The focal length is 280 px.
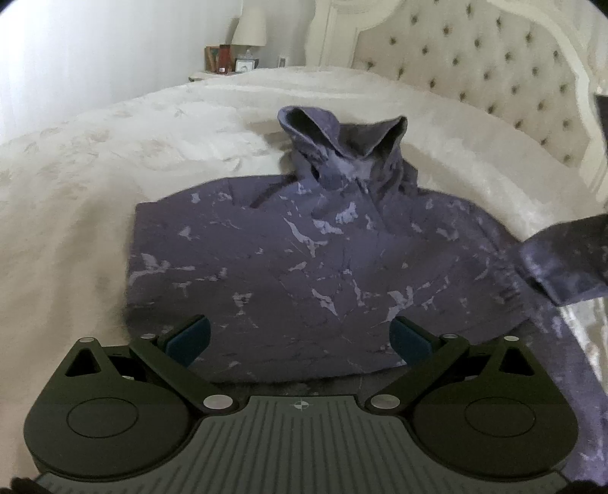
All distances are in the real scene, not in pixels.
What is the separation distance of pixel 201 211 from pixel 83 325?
5.95 inches

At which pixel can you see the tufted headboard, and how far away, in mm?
(494, 76), 816 mm

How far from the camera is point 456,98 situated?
0.974 m

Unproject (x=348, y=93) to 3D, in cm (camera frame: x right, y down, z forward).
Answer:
(15.4, -52.6, 80.6)

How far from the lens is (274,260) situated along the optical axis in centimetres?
23.3

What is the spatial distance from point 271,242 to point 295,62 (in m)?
1.500

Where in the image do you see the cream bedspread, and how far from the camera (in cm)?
(95,171), 27.6 cm

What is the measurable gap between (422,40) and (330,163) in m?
1.107

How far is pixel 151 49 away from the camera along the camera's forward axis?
96.1cm

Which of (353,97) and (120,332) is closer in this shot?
(120,332)

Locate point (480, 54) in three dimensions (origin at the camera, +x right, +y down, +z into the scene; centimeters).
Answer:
(76.6, -85.5, 79.1)

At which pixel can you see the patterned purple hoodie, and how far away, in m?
[304, 266], 0.237 m

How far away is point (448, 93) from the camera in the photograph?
982mm

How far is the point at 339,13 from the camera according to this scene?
99.1cm

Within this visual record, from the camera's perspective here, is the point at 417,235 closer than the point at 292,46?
Yes

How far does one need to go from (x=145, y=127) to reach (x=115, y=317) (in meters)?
0.362

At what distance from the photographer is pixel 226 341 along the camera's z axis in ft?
0.546

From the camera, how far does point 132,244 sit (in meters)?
0.201

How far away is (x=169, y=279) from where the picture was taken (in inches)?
7.41

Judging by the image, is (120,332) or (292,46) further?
(292,46)
